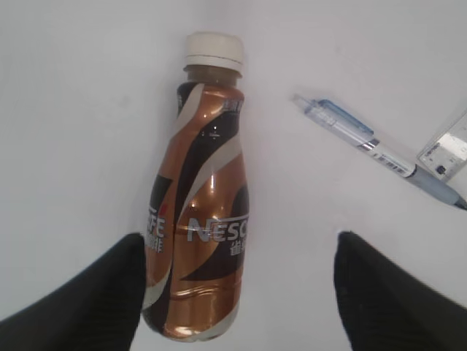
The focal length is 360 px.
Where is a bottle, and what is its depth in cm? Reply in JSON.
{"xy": [205, 212], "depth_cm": 18.4}
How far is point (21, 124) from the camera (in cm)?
21.8
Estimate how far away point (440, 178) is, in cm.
25.3
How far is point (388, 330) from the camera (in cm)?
8.3
